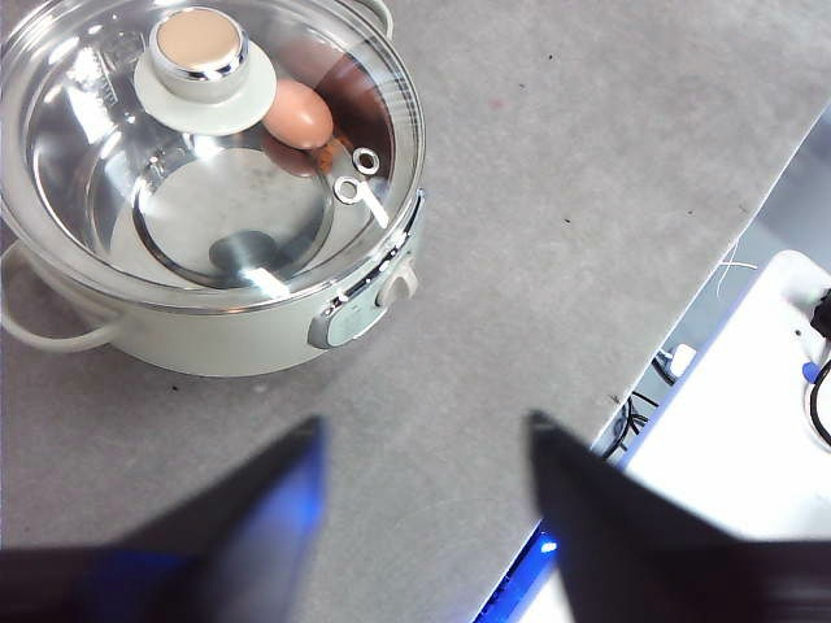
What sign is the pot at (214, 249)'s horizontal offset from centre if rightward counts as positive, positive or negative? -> Negative.
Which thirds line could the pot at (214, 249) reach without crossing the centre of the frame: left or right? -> Left.
